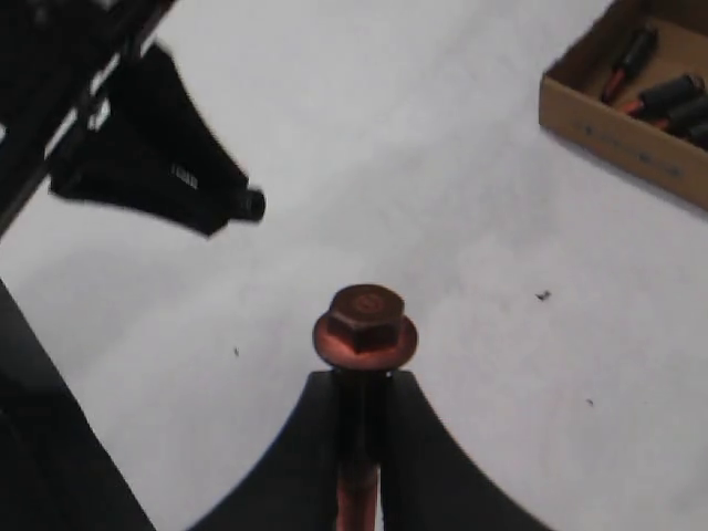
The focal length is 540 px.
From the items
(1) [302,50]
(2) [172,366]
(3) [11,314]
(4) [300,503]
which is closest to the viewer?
(4) [300,503]

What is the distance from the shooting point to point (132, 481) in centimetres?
38.8

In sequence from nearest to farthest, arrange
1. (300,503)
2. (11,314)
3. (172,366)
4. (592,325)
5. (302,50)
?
1. (300,503)
2. (592,325)
3. (172,366)
4. (11,314)
5. (302,50)

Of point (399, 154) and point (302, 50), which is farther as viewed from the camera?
point (302, 50)

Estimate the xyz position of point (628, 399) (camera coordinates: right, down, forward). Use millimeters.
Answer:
(170, 99, 343)

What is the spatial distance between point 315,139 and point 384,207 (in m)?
0.095

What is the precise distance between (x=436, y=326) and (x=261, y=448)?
0.148 m

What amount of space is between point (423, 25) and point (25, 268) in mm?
418

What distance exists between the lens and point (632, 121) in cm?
37.4

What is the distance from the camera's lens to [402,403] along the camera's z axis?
9.8 centimetres

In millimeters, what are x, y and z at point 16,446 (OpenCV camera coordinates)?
(-261, 156, 417)

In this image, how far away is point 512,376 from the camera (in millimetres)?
363

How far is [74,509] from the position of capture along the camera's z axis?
388 mm

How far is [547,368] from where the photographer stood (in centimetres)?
36.1

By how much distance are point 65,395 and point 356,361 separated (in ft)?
1.358

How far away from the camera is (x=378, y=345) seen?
9.6cm

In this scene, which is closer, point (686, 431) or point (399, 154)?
point (686, 431)

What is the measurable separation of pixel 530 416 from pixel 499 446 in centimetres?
2.8

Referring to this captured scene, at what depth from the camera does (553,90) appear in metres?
0.404

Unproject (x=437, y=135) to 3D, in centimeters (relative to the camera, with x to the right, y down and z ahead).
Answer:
(6.6, -8.9, 45.4)

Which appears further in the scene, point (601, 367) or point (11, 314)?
point (11, 314)

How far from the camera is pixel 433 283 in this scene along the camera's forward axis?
0.402 metres

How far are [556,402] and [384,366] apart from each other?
0.971 feet
